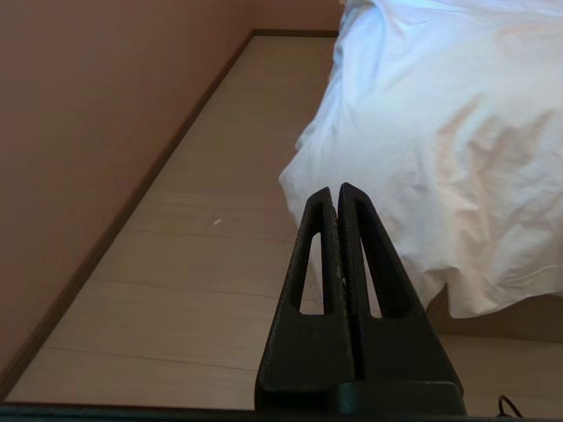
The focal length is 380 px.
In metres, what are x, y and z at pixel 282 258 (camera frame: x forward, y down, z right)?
(1.050, 0.132, 0.005)

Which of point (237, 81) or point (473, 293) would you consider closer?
point (473, 293)

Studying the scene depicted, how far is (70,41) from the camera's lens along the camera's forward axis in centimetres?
92.4

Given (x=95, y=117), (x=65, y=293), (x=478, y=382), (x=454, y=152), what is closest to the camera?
(x=454, y=152)

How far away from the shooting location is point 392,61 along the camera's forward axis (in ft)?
1.93

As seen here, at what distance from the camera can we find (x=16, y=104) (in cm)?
78.9

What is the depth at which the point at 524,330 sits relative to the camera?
31.83 inches

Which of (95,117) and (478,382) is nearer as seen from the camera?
(478,382)

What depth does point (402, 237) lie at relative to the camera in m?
0.50

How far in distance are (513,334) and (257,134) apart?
1129 millimetres

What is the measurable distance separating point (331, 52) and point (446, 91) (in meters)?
1.93

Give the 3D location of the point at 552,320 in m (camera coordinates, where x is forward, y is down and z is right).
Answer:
(0.777, 0.235, 0.580)

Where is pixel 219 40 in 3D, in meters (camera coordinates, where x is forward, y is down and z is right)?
(1.928, -0.845, -0.304)

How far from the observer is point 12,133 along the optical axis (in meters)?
0.78

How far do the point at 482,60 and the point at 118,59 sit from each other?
979 millimetres

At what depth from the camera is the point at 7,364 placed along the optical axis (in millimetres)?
802

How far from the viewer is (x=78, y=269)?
1.00 metres

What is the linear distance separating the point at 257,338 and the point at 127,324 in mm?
311

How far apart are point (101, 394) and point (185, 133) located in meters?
1.05

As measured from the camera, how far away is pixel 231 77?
6.604 feet

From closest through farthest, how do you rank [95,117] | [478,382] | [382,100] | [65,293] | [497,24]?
1. [382,100]
2. [497,24]
3. [478,382]
4. [65,293]
5. [95,117]

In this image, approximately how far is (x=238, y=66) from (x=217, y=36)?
0.26 meters
